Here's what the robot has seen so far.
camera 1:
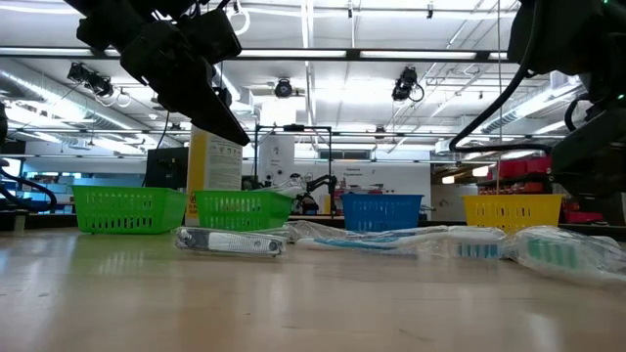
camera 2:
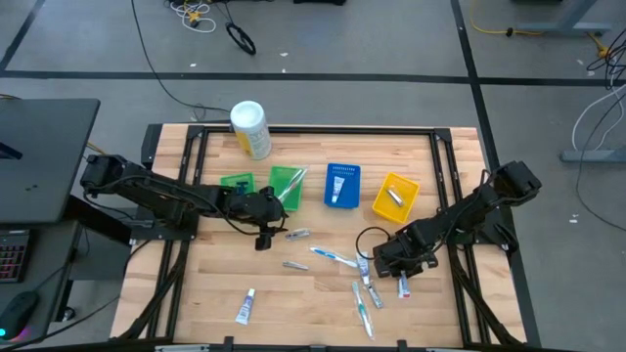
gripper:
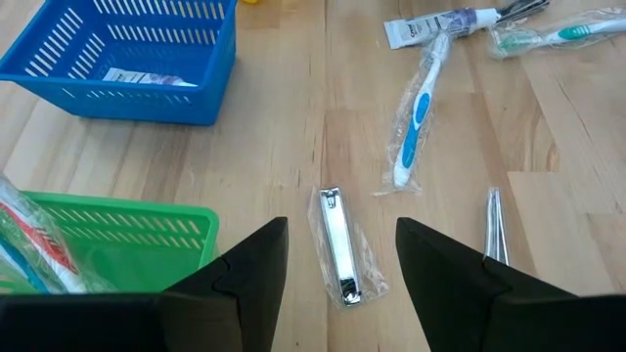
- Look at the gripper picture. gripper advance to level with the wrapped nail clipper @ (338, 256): 3.2 inches.
